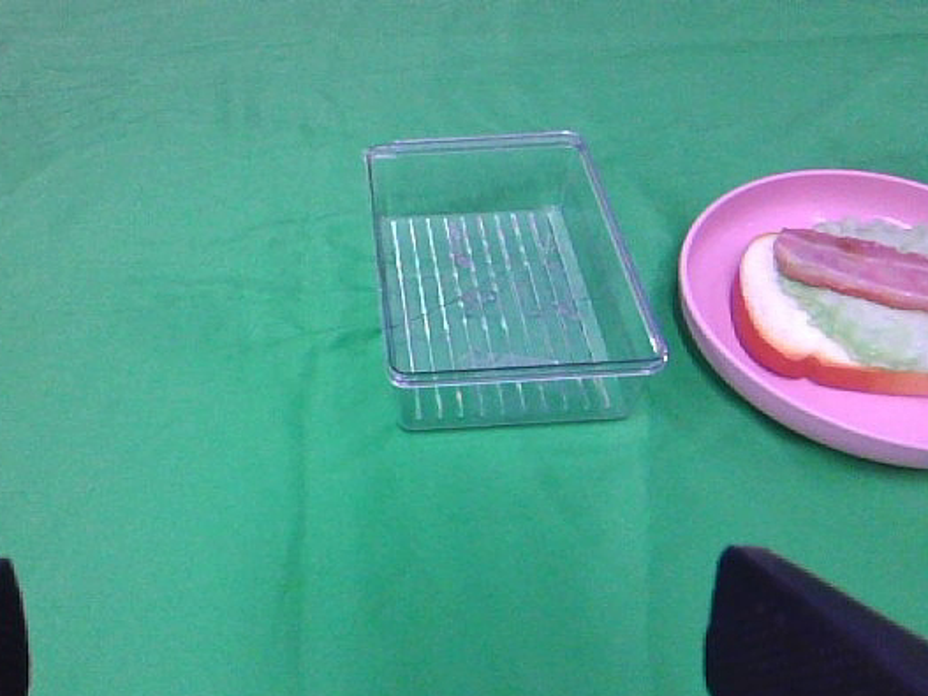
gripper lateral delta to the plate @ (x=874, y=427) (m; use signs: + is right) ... +0.259
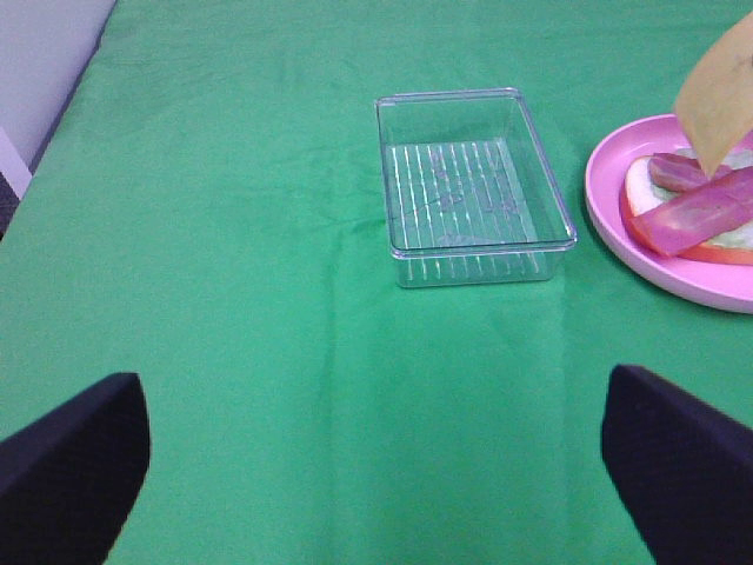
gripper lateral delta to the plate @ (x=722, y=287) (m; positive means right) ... +0.264
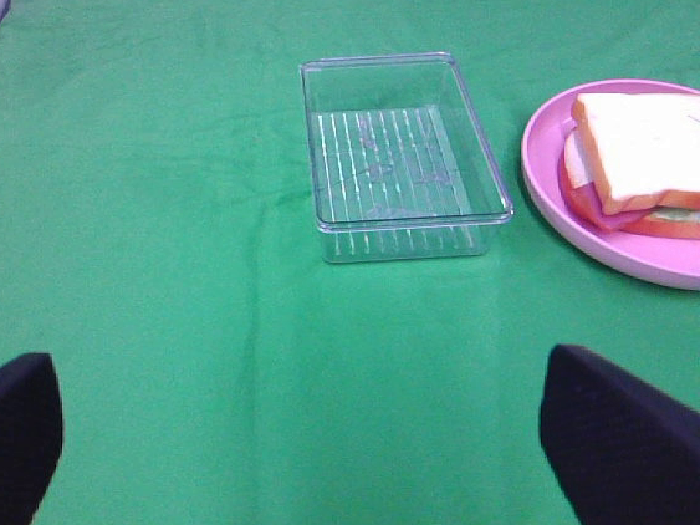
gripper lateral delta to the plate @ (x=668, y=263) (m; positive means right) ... +0.264
